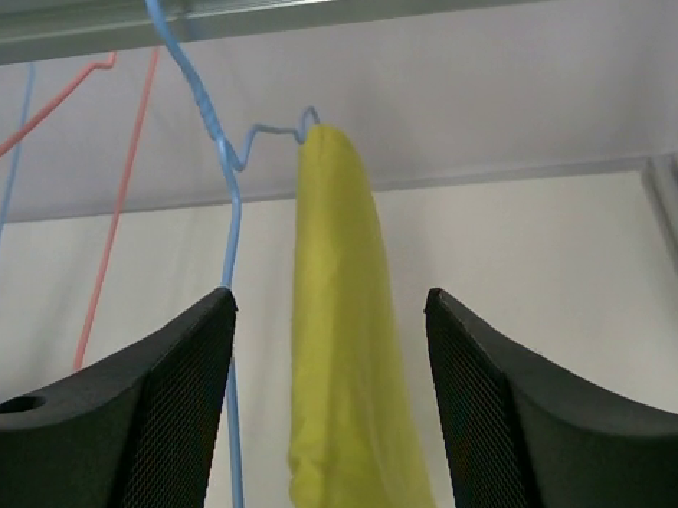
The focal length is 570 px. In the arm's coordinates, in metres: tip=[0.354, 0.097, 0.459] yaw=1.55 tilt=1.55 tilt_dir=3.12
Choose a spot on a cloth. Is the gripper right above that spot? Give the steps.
Cloth: at (363, 498)
Spot straight below the gripper: (407, 480)
Offset right in the image ≈ -0.018 m
Offset up in the image ≈ -0.017 m
Image right, in the arm's axes = (cos(yaw), sin(yaw)) = (cos(1.55), sin(1.55)) = (0.021, 1.000)
Image up, in the arm's axes = (-sin(yaw), cos(yaw)) = (-1.000, 0.021)
Move = offset right × image right + offset up × image up = -0.018 × (0.021, 1.000) + (-0.017) × (-1.000, 0.021) = (0.017, -0.018) m
Goal = tip + move = (0.354, 0.097) + (0.017, -0.018) = (0.371, 0.079) m
Distance to move = √(0.017² + (-0.018)²) = 0.025 m
Lined up (within 0.02 m)? 0.025 ≥ 0.02, so no
